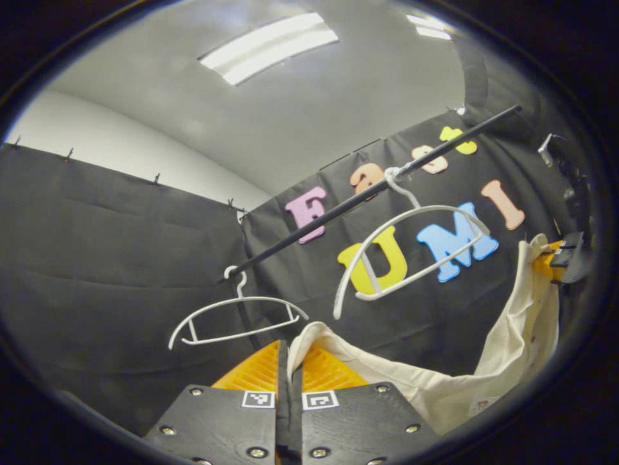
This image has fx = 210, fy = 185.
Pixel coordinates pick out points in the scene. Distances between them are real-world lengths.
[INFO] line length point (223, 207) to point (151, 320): 40 in
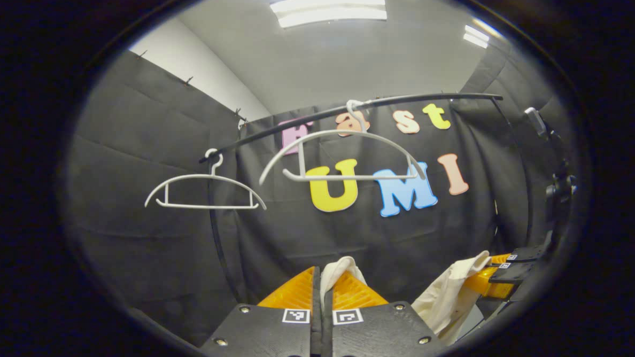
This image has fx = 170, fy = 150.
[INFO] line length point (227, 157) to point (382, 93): 97 in
